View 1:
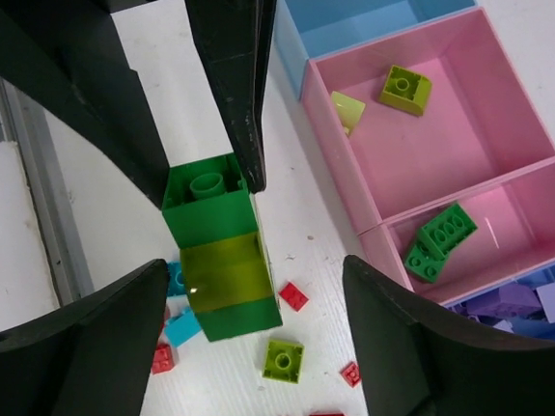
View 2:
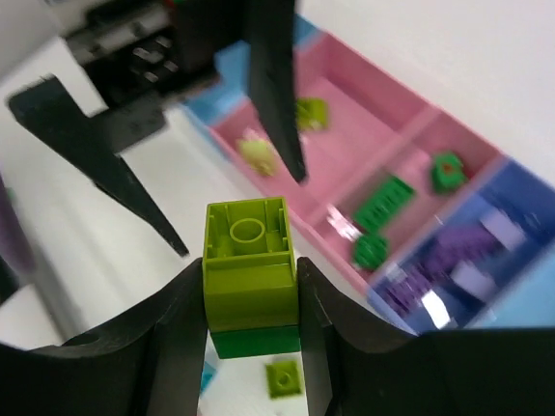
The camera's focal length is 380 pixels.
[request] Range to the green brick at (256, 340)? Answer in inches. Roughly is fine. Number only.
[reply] 6
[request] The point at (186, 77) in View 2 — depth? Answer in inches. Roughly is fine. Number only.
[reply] 9
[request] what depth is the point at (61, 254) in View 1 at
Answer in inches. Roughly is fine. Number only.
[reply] 14
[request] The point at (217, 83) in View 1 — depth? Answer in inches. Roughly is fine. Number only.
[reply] 4
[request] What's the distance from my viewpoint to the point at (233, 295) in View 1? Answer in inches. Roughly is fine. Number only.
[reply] 6
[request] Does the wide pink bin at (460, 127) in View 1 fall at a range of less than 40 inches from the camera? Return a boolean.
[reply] true
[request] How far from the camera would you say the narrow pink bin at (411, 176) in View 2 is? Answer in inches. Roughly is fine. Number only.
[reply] 16
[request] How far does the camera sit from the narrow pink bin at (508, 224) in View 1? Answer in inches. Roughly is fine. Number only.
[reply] 15
